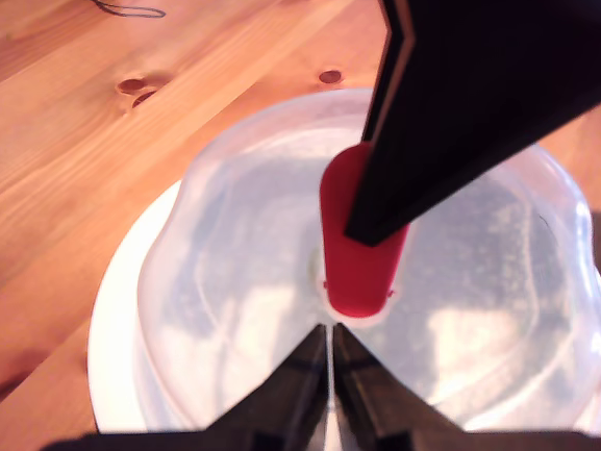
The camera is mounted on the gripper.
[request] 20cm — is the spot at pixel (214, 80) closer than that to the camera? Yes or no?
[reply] no
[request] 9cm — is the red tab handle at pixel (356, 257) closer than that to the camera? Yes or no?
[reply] no
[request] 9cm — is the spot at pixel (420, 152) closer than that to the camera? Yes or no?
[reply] no
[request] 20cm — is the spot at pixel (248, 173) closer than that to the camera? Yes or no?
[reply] no
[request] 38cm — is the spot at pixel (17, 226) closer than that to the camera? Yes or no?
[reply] yes
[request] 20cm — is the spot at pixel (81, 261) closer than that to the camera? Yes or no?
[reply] no
